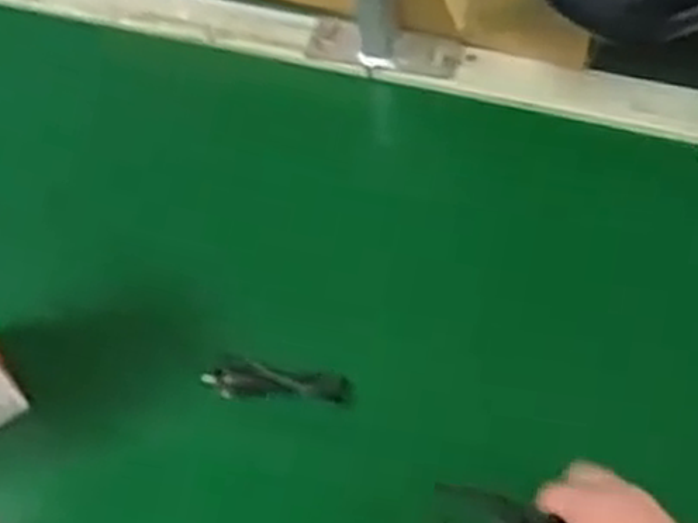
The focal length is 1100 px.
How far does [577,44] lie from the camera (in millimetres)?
750

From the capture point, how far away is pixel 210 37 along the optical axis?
2.707ft

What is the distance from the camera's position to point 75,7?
2.823 feet

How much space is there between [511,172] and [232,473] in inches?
11.77

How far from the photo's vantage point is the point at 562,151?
0.81m

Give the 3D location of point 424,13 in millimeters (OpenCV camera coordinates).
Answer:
(55, -179, 784)

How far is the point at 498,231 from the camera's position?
2.717ft

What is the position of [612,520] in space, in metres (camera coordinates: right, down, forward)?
(0.107, 0.105, 0.440)

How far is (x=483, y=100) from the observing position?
768 millimetres

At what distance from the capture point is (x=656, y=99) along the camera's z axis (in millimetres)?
736

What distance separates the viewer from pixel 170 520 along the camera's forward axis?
2.601ft

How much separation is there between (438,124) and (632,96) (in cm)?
15.1

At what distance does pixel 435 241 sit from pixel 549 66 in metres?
0.16

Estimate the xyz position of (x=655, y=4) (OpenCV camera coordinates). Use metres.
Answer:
(0.165, -0.139, 0.575)

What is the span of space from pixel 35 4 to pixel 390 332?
14.45 inches

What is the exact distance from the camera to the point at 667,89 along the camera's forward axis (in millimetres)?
735
